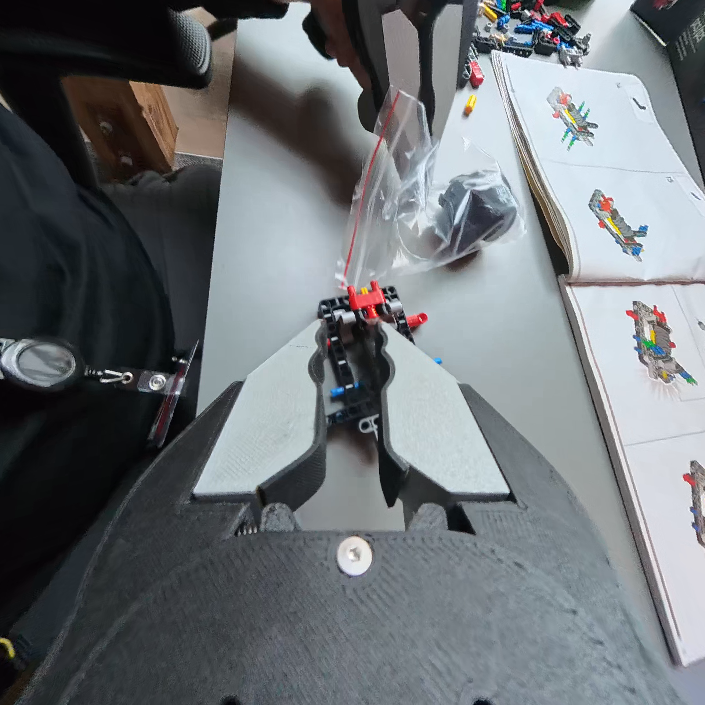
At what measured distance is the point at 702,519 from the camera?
8.49 inches

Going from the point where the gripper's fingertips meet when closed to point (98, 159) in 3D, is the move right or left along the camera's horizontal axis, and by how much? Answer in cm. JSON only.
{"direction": "left", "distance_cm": 78.4}

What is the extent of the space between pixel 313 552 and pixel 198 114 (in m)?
1.405

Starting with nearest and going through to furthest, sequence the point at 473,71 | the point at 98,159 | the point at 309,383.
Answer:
the point at 309,383 < the point at 473,71 < the point at 98,159

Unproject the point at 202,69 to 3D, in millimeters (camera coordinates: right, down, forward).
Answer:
(-128, -243, 254)

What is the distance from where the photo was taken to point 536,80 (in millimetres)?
307

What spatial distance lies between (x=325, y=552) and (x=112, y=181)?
1.275m

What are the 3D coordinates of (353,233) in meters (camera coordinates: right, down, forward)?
(0.000, -0.080, 0.199)

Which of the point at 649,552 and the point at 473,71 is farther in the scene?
the point at 473,71

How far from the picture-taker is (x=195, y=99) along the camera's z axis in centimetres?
104.1

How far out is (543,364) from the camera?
228 millimetres

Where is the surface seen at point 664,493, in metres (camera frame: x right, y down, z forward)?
(0.226, 0.102, 0.215)

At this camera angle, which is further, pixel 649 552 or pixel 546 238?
pixel 546 238

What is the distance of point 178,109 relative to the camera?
1017 mm

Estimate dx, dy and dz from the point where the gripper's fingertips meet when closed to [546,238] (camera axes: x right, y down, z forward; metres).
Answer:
(0.171, -0.087, 0.107)

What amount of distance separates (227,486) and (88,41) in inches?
14.25

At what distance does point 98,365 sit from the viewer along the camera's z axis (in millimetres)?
188

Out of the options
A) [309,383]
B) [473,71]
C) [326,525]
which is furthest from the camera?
[473,71]

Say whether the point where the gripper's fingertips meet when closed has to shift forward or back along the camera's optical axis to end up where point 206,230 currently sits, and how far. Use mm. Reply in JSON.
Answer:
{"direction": "forward", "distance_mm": 163}

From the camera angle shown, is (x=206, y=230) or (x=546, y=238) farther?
(x=206, y=230)

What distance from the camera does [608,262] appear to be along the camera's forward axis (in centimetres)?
24.9

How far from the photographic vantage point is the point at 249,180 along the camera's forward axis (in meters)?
0.218

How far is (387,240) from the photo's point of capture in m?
0.201

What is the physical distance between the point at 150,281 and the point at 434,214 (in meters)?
0.243

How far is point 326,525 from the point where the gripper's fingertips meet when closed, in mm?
117

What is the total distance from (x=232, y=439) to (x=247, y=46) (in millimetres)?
333

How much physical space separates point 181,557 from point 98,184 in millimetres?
437
